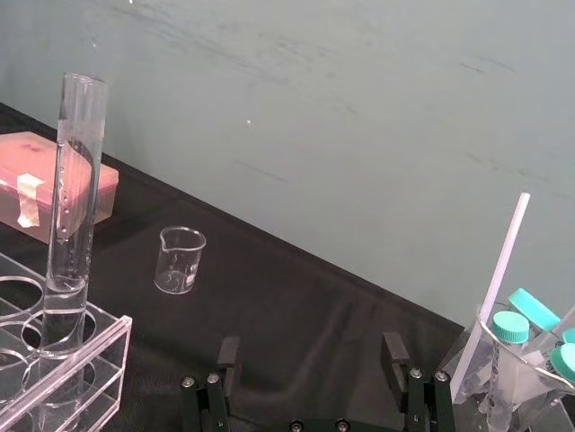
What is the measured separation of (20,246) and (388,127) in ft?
1.847

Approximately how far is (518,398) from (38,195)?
401 mm

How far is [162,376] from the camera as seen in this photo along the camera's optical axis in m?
0.247

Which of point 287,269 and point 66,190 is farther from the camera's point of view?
point 287,269

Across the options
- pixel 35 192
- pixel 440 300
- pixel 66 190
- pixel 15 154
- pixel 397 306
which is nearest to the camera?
pixel 66 190

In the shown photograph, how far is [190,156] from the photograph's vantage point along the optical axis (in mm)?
803

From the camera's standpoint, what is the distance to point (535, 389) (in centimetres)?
23.6

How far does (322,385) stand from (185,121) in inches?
25.90

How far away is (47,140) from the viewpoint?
36.9 centimetres

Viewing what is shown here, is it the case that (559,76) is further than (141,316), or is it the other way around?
(559,76)

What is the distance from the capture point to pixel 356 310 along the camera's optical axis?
0.385 m

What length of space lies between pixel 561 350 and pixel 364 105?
0.507 m

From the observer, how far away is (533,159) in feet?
1.901

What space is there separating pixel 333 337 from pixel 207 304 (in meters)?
0.123

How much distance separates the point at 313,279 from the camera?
40.8cm

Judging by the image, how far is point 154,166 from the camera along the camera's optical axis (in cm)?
85.0

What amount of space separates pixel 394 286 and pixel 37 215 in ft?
2.063

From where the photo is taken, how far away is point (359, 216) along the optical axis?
0.712 meters

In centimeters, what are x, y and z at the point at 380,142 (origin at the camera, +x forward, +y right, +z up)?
(65.1, 16.5, 14.5)

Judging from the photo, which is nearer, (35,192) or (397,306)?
(35,192)

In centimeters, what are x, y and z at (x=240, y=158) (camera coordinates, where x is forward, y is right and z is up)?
(76.2, -10.9, 13.5)

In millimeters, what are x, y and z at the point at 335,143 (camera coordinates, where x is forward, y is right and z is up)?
(680, 85, 150)

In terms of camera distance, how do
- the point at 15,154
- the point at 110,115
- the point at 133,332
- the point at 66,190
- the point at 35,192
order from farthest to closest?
the point at 110,115
the point at 15,154
the point at 35,192
the point at 133,332
the point at 66,190
